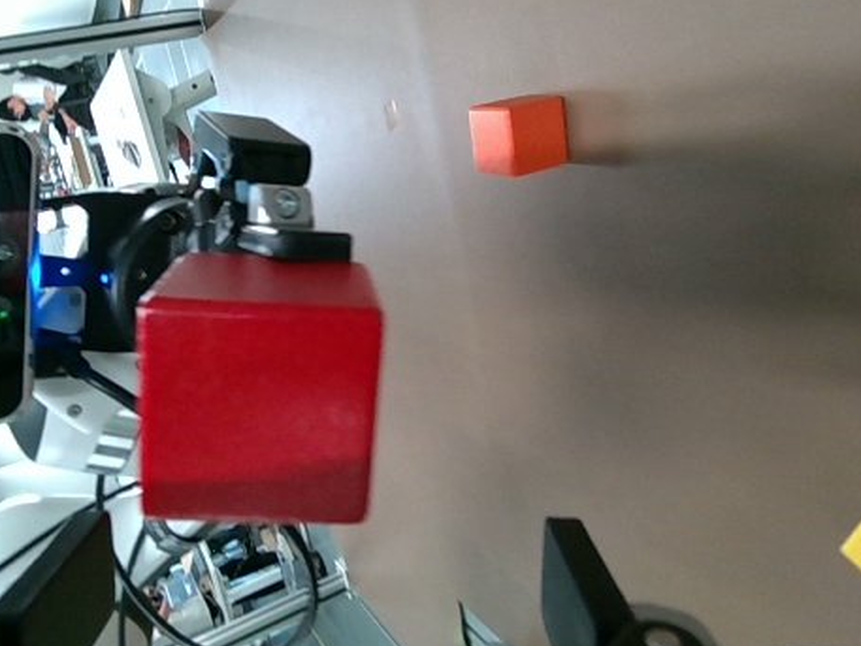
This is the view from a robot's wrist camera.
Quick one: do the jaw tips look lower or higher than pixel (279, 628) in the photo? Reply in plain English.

In the photo, the jaw tips appear higher than pixel (279, 628).

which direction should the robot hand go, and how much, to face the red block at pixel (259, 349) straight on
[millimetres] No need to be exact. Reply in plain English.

Needs 18 millimeters left and 39 millimeters up to point at the red block at pixel (259, 349).

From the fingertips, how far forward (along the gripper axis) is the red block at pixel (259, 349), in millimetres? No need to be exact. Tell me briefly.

13 millimeters.

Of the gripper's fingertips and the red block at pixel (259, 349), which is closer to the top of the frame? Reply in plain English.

The red block at pixel (259, 349) is nearer the top of the frame than the gripper's fingertips.

